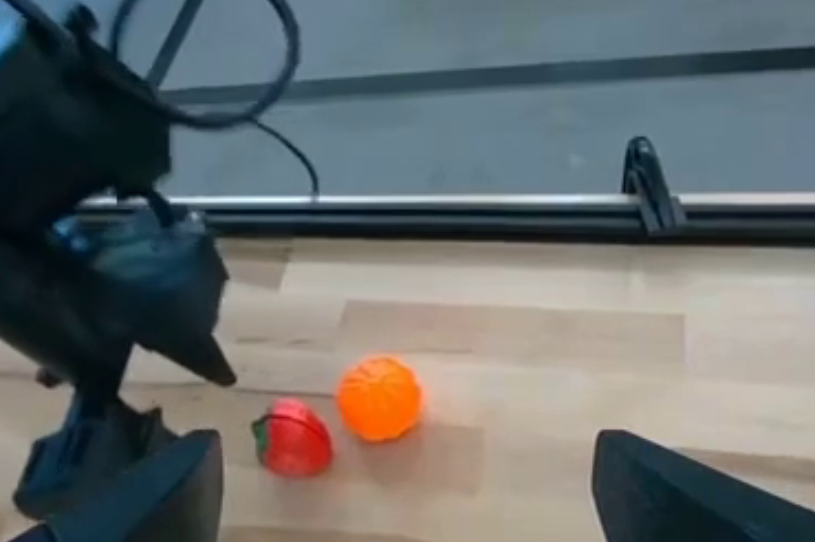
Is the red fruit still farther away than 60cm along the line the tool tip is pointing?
No
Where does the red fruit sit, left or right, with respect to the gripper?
left
